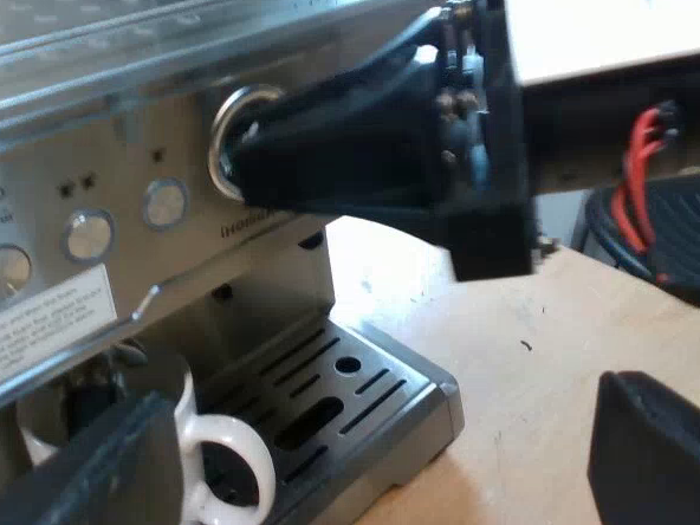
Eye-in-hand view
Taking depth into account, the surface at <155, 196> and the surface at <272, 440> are 23.5 centimetres apart.
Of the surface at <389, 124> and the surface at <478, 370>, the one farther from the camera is the surface at <478, 370>.
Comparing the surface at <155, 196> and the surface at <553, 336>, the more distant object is the surface at <553, 336>.
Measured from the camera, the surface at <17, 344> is 23.3 centimetres away.
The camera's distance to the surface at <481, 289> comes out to 67.4 centimetres.
